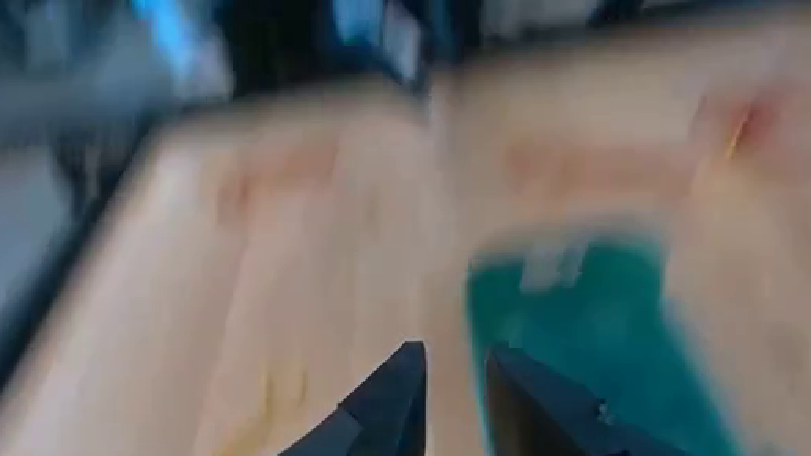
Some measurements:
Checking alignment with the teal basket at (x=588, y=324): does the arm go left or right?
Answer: right
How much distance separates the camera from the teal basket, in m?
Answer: 0.284 m
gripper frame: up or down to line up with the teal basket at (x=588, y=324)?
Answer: down
